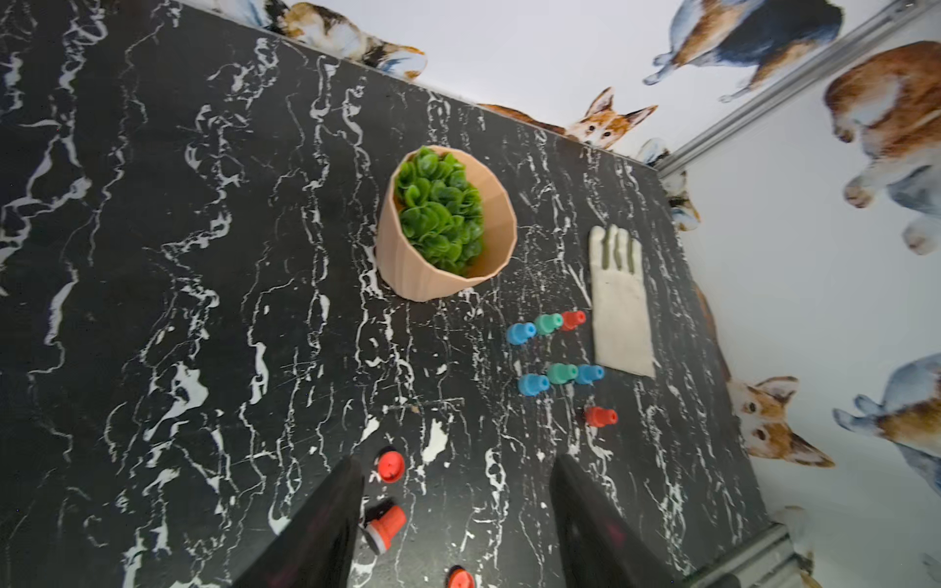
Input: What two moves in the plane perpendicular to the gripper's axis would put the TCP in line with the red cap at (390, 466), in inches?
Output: Move 3 inches left and 8 inches down.
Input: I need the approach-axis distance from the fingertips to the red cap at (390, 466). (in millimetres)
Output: Around 156 millimetres forward.
